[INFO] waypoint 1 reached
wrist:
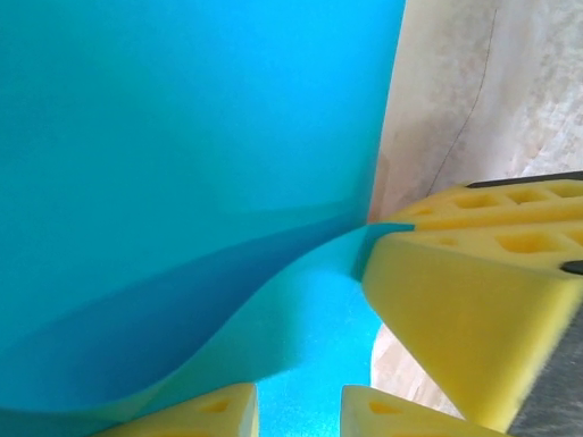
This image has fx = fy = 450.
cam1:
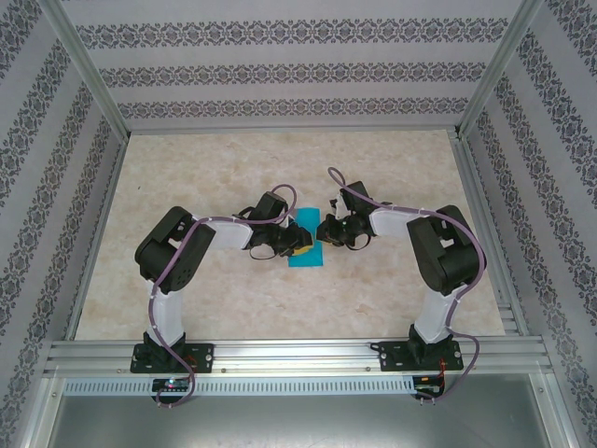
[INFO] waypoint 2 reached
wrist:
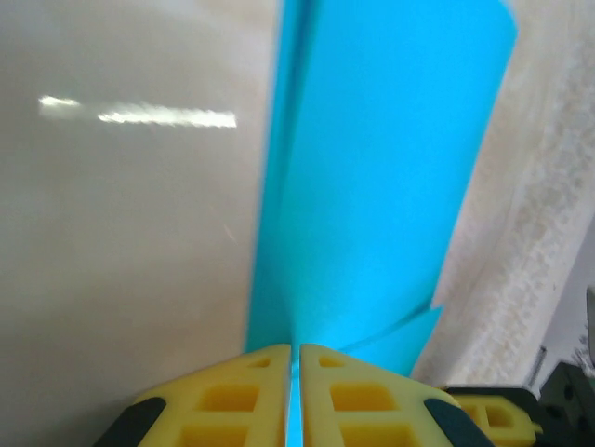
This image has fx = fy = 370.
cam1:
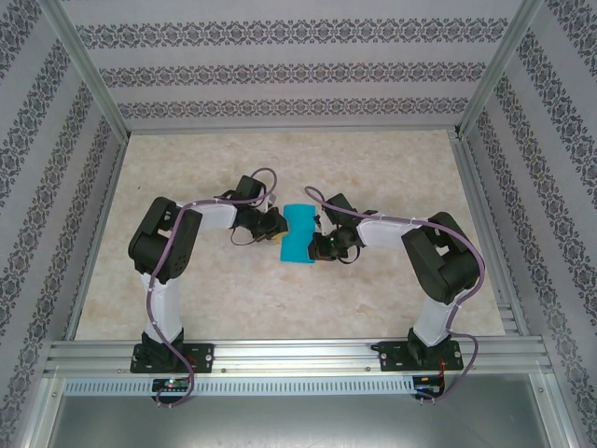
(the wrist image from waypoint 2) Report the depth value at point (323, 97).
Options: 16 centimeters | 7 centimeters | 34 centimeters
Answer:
7 centimeters
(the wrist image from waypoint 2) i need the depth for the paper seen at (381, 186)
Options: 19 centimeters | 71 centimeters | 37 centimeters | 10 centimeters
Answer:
10 centimeters
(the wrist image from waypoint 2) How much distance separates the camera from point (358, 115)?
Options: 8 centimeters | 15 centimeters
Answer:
8 centimeters
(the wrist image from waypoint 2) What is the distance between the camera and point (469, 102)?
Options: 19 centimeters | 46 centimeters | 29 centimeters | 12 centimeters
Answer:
12 centimeters
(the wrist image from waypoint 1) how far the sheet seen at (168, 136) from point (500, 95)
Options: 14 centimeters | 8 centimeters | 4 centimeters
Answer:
14 centimeters
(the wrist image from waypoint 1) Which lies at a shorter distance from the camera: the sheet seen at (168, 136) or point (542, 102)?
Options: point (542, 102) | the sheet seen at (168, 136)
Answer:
the sheet seen at (168, 136)
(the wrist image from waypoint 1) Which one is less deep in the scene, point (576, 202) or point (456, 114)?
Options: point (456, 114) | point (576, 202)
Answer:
point (576, 202)
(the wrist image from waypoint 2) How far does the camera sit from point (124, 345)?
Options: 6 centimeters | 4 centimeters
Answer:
6 centimeters
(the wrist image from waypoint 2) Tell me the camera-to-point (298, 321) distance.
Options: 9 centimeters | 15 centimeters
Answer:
9 centimeters
